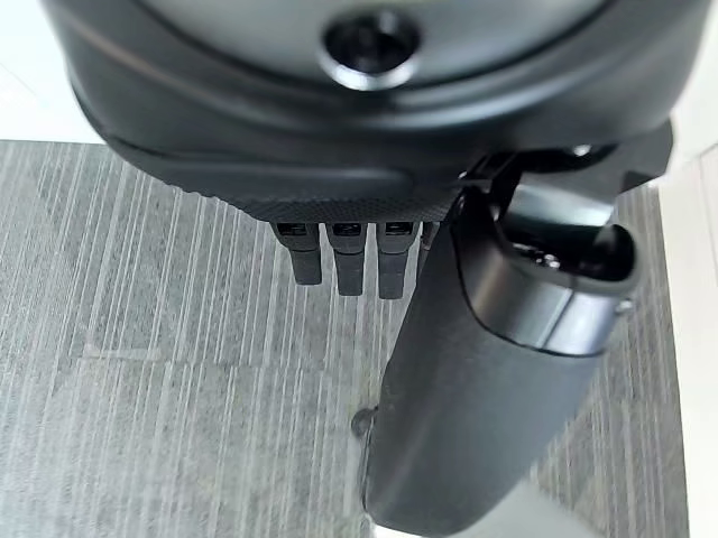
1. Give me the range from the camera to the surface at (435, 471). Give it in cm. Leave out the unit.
7.5
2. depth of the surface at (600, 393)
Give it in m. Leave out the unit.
0.555
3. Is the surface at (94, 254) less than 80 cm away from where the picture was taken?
yes
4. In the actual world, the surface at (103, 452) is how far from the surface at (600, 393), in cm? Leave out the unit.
75.8
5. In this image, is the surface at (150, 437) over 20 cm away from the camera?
yes
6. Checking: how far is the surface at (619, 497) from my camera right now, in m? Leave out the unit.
0.528
